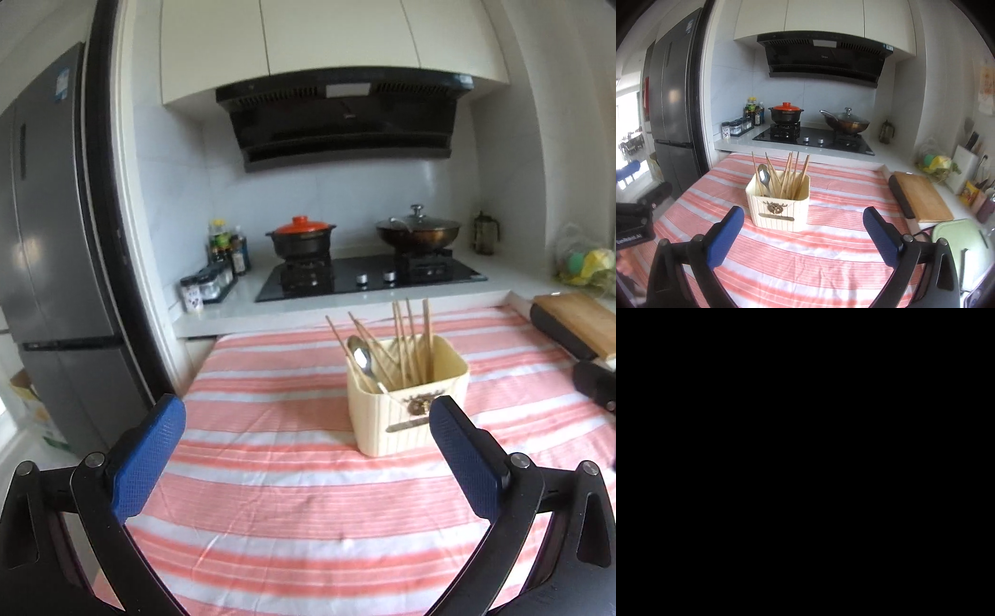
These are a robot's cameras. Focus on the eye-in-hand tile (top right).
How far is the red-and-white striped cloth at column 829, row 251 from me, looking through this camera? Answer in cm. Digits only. 32
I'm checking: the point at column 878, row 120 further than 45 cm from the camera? yes
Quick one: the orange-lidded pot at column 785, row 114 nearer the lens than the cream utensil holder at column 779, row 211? no
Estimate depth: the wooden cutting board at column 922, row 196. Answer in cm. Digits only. 41
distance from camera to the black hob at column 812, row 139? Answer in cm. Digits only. 92
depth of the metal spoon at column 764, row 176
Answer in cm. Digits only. 42
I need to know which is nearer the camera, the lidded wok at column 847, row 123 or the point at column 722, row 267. point at column 722, row 267
